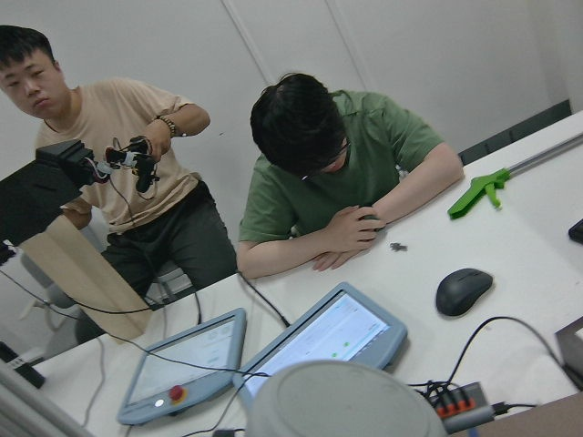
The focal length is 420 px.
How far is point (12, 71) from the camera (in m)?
1.199
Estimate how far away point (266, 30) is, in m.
2.019
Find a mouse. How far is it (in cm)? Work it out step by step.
Pixel: (460, 289)
Endpoints: (439, 311), (479, 270)
Size in the image = sqrt((479 - 439)^2 + (311 - 270)^2) = 57 px
Physical size ≈ 10.1 cm
Depth = focal length * physical size / size in the image = 420 * 10.1 / 57 = 74.4 cm
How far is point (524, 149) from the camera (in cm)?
97.8
